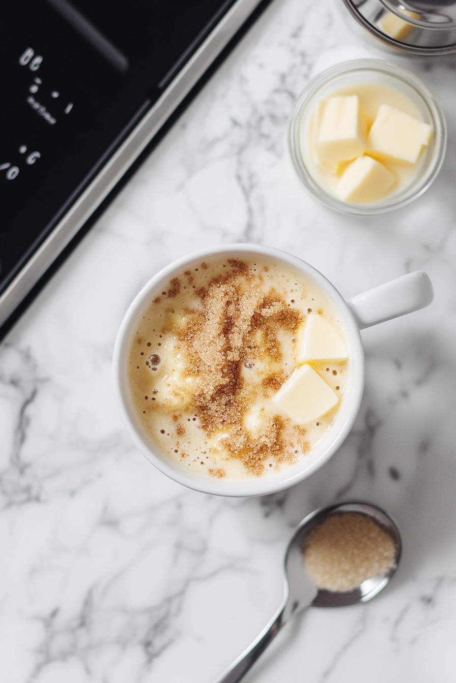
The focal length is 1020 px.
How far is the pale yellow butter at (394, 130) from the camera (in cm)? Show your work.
Edges: (373, 122), (427, 145)
Real span ≈ 2.3 cm
Span in the image = √((427 − 373)² + (145 − 122)²) = 59 px
Depth = focal length × real span / span in the image = 1020 × 2.3 / 59 = 39.8 cm
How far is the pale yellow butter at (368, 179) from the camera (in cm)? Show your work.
Edges: (374, 159), (343, 201)
Real span ≈ 2.0 cm
Span in the image = √((374 − 343)² + (201 − 159)²) = 52 px
Depth = focal length × real span / span in the image = 1020 × 2.0 / 52 = 39.2 cm
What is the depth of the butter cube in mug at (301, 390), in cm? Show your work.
Edges: (292, 373), (328, 410)
Real span ≈ 1.9 cm
Span in the image = √((328 − 292)² + (410 − 373)²) = 52 px
Depth = focal length × real span / span in the image = 1020 × 1.9 / 52 = 37.3 cm
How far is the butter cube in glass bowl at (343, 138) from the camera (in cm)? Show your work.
Edges: (334, 95), (334, 172)
Real span ≈ 3.0 cm
Span in the image = 172 − 95 = 77 px
Depth = focal length × real span / span in the image = 1020 × 3.0 / 77 = 39.7 cm
